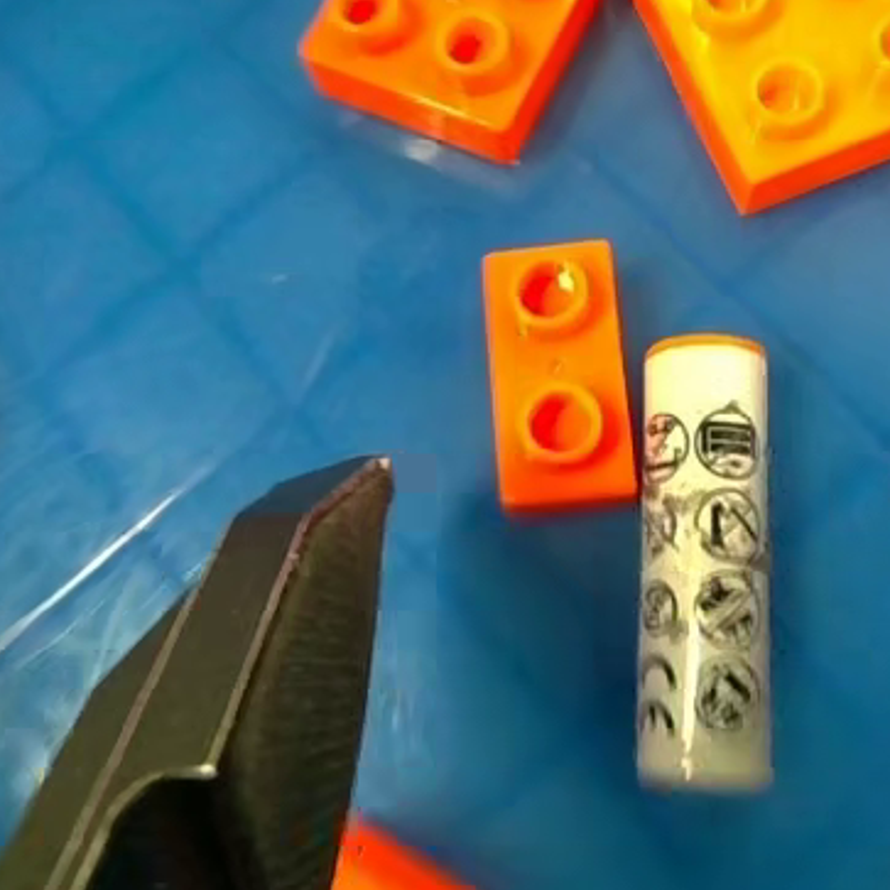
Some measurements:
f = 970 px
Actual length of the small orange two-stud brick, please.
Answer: 1.3 inches
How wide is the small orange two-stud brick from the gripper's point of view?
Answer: 0.6 inches
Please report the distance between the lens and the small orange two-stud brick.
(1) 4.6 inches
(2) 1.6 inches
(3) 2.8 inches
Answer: (1) 4.6 inches
